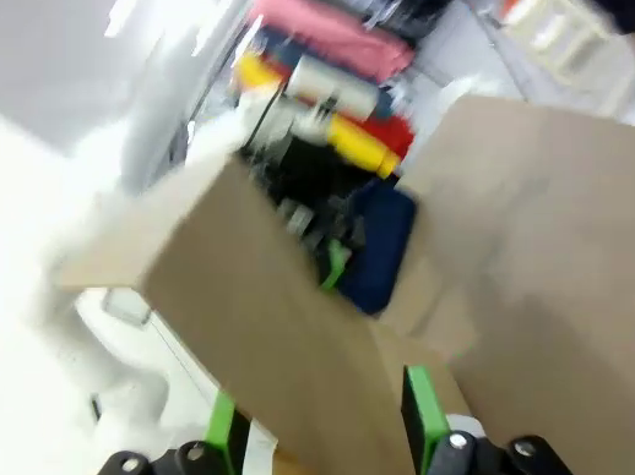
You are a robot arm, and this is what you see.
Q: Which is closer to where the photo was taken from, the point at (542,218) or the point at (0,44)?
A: the point at (542,218)
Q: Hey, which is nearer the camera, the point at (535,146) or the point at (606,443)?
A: the point at (606,443)
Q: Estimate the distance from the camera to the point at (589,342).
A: 10.1 inches
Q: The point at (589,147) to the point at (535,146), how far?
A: 3.6 inches
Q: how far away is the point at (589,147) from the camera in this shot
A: 14.0 inches
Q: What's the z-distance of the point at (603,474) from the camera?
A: 7.4 inches
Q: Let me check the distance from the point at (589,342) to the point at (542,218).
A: 5.9 inches
